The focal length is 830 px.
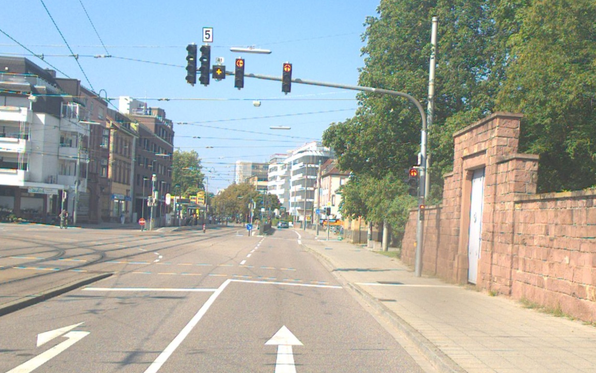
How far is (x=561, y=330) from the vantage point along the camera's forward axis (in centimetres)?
1116

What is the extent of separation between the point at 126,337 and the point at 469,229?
13008 millimetres

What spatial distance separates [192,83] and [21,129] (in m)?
58.9

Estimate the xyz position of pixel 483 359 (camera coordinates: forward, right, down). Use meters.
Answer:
(8.75, 1.98, 1.76)

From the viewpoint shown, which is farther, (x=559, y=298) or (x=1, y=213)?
(x=1, y=213)

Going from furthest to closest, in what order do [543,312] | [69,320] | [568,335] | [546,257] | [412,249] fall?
[412,249], [546,257], [543,312], [69,320], [568,335]

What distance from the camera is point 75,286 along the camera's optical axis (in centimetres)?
1770

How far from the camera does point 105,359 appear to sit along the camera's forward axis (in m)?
9.23

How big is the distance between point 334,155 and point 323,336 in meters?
29.5

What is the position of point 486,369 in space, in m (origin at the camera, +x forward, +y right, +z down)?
(8.12, 1.87, 1.73)

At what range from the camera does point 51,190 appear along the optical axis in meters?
81.1

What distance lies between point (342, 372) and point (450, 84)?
105 ft

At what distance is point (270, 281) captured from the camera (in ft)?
67.5

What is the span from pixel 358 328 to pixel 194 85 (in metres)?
14.4

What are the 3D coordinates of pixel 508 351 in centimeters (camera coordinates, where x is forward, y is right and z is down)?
(930, 239, 178)

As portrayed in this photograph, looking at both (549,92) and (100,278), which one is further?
(549,92)

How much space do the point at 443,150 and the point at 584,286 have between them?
66.8ft

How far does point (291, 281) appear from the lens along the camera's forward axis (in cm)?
2106

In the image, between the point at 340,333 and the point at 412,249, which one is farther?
the point at 412,249

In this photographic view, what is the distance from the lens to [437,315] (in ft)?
42.1

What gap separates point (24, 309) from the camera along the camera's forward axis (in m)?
13.9

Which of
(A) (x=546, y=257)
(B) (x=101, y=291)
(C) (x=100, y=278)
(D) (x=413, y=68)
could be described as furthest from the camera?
(D) (x=413, y=68)

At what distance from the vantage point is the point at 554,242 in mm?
14392
